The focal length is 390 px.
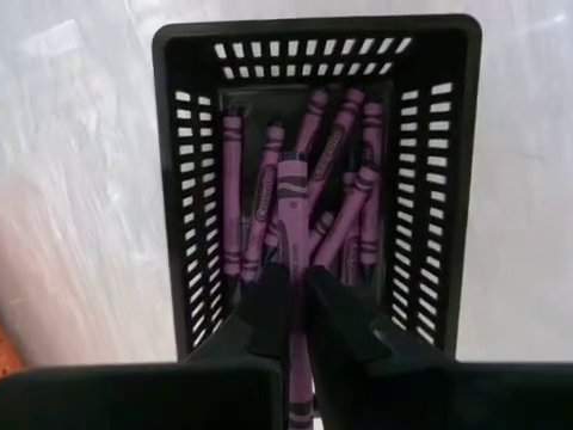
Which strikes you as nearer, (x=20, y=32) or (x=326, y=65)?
(x=326, y=65)

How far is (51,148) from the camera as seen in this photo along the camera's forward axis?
0.193 m

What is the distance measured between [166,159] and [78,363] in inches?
5.95

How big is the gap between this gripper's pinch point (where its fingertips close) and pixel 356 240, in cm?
8.9

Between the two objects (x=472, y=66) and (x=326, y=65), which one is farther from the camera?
(x=326, y=65)

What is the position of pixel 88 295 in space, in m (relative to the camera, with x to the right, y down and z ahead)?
(-0.110, 0.045, 0.207)

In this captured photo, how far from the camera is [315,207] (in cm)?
19.2

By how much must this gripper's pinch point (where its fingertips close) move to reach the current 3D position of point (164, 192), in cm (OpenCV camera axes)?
(-4.9, -2.8, 3.4)

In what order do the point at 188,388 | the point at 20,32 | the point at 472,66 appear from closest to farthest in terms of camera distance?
the point at 188,388 < the point at 472,66 < the point at 20,32

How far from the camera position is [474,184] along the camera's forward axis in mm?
196

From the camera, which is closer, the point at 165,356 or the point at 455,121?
the point at 455,121

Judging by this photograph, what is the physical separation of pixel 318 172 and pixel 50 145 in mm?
138

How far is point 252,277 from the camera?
0.635 ft

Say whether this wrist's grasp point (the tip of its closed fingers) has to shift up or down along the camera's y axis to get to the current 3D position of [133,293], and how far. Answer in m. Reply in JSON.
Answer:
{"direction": "down", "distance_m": 0.023}

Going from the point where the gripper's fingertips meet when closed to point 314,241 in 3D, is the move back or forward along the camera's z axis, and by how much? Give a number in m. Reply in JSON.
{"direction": "forward", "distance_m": 0.082}

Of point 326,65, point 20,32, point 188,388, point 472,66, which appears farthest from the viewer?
point 20,32

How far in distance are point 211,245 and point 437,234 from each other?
0.100 m

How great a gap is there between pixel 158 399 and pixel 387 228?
0.565ft

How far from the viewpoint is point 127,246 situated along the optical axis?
0.662ft

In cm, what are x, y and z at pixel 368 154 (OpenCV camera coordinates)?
(3.8, -2.8, 18.5)

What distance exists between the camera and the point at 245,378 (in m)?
0.035

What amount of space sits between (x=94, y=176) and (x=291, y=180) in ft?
0.451

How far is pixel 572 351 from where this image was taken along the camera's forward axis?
21.1 centimetres

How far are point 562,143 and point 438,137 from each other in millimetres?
82

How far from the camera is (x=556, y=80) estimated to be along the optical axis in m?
0.187

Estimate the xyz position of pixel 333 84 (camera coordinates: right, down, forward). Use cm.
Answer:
(2.2, -6.1, 18.1)

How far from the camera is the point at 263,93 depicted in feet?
0.597
